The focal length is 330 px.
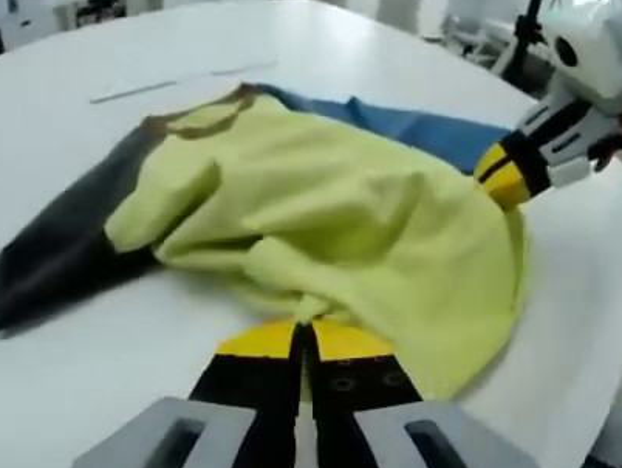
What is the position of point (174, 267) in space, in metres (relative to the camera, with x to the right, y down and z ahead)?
(-0.088, 0.024, 0.199)

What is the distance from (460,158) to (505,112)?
0.733 ft

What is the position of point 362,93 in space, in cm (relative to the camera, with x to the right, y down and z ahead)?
(7.0, -18.2, 40.1)

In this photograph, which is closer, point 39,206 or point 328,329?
point 328,329

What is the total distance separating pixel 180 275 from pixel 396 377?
6.15 inches

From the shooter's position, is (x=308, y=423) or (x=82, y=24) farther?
(x=82, y=24)

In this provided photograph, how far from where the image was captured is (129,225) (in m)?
0.175

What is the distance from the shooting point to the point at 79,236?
177mm

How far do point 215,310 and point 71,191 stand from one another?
16.1 centimetres

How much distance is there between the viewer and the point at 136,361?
6.05 inches

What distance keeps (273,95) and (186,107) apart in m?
0.102

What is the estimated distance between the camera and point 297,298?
17.3 centimetres

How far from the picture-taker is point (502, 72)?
1.666 meters

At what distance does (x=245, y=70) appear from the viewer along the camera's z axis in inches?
16.66

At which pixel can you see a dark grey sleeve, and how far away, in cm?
[56,251], 16.4 cm

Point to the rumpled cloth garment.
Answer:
(321, 223)

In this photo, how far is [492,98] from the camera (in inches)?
18.43

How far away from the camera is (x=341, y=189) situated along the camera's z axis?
0.604 feet

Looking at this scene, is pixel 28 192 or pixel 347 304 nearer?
pixel 347 304
